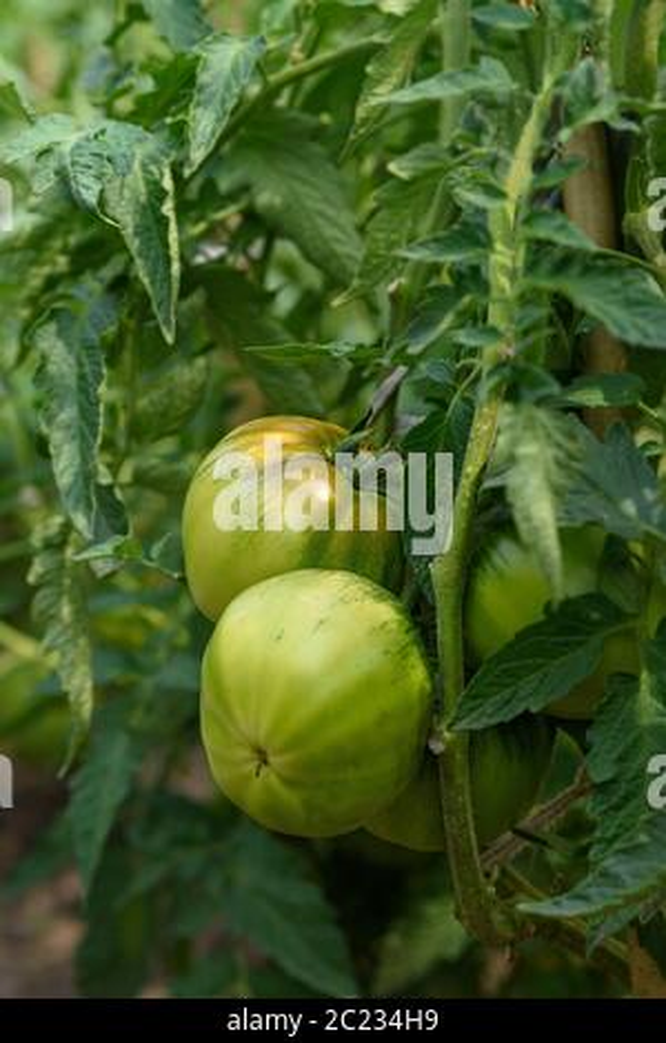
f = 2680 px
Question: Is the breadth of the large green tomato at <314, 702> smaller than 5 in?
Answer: yes

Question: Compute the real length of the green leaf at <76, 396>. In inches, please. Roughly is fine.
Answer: 4 in

